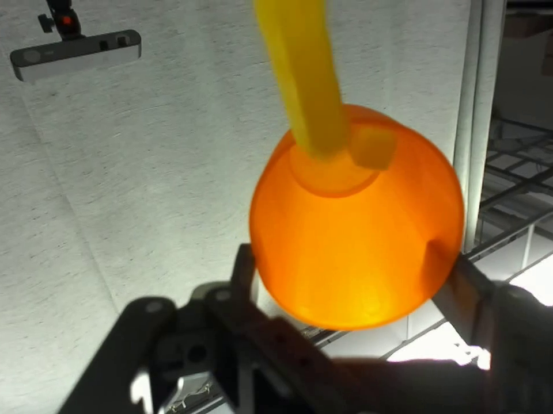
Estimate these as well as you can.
Depth difference? the spot at pixel 306,299 vs. the spot at pixel 125,387. In cm, please.

8.1 cm

How far back is the spot at pixel 436,192 relative to the spot at pixel 461,379, as seen by the camera? In cm, please.

6.3 cm

In this picture, how far from the camera is the orange cup near 351,241? In cm, please.

15.6 cm

Calculate the distance from the orange cup near 351,241 to the spot at pixel 127,342. In cm, please.

8.7 cm

what depth is the spot at pixel 127,342 at
In cm, please.

9.8 cm

Can you tell how far the spot at pixel 162,310 is from the camera? In cm, please.

11.0 cm

